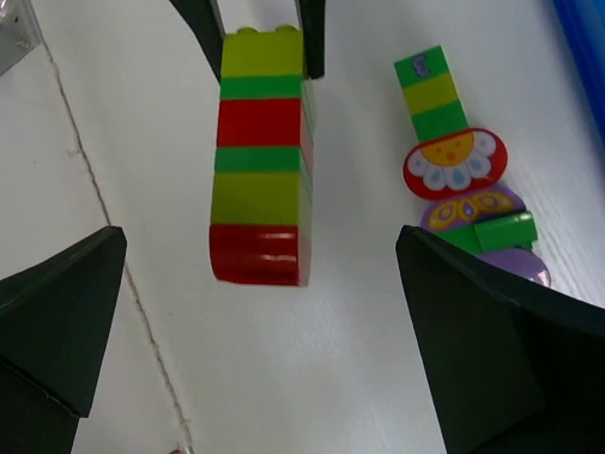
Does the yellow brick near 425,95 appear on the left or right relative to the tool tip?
right
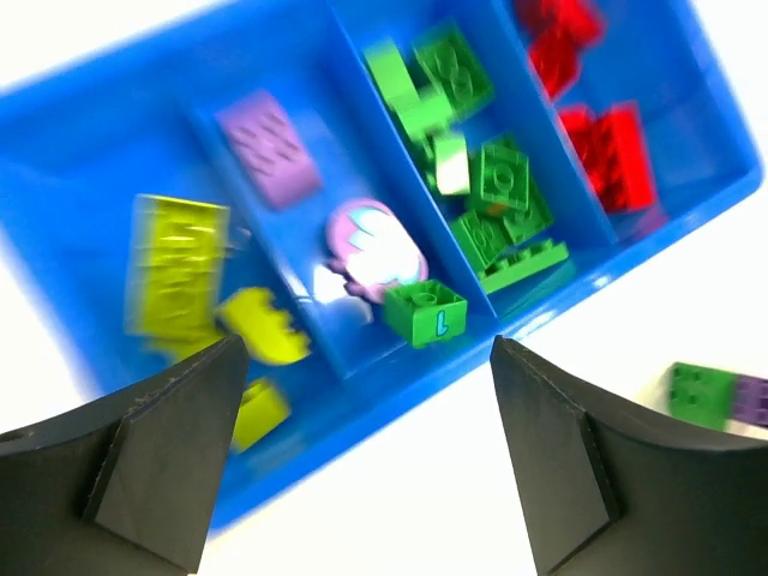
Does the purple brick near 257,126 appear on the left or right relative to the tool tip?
left
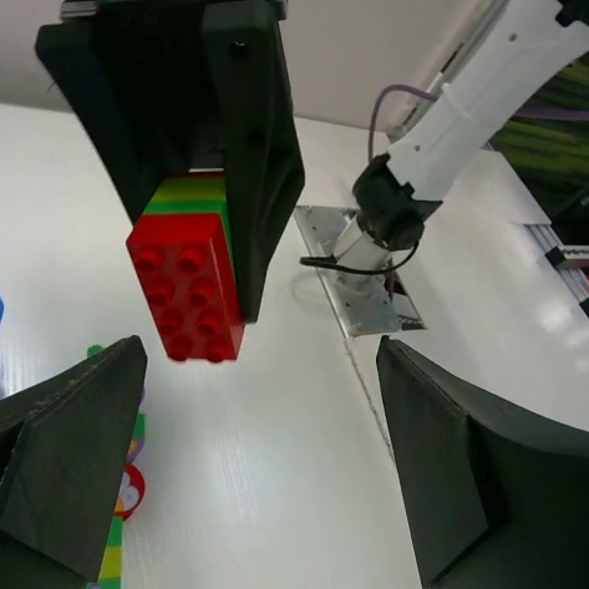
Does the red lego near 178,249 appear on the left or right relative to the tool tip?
left
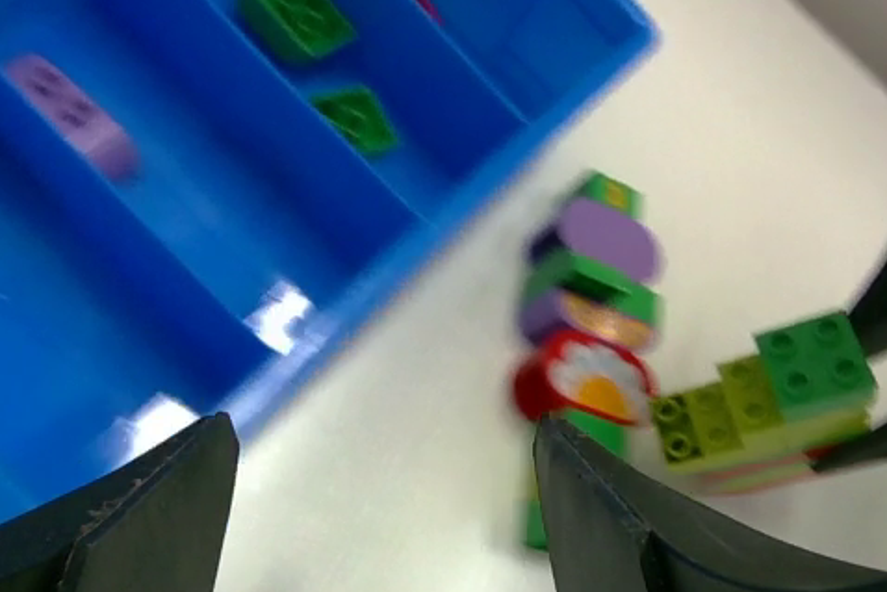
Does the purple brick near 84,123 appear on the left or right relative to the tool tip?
left
